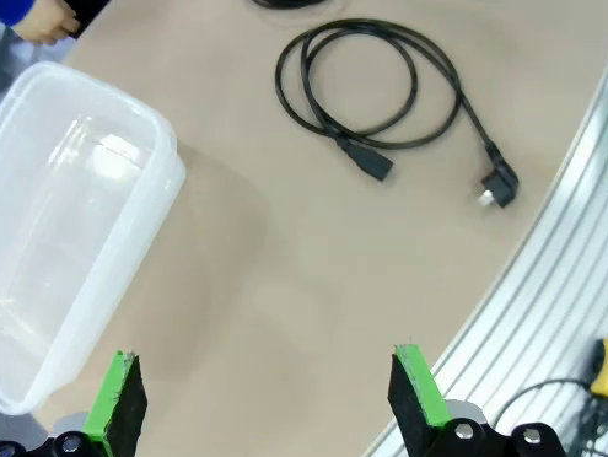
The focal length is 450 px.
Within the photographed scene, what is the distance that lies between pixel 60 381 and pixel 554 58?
2.222ft

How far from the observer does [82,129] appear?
0.480 metres

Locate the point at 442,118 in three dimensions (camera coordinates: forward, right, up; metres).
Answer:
(0.465, 0.153, 0.121)

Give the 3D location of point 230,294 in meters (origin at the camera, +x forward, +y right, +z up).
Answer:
(0.454, -0.076, -0.068)

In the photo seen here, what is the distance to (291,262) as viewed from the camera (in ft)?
1.490

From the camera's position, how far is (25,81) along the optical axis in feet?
1.264

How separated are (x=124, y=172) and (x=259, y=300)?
0.689 ft

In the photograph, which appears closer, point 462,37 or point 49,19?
point 462,37

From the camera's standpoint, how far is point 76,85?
395mm

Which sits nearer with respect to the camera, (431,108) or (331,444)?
(331,444)

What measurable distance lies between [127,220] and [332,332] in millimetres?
227

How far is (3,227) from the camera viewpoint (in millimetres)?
451

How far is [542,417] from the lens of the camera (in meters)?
0.544

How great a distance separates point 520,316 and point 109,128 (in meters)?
0.590

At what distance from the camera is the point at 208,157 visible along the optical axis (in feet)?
1.564

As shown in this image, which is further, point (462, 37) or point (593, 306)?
point (593, 306)

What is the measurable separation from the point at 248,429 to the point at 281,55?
0.413 m

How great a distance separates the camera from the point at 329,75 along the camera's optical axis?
48.0cm

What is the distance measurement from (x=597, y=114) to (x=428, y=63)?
14.11 inches

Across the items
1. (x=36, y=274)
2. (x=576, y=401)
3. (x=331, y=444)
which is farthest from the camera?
(x=576, y=401)

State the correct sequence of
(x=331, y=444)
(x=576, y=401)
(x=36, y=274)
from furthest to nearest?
1. (x=576, y=401)
2. (x=36, y=274)
3. (x=331, y=444)

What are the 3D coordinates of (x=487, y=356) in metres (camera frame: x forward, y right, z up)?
(0.567, 0.257, -0.175)

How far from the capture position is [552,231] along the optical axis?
0.582 m
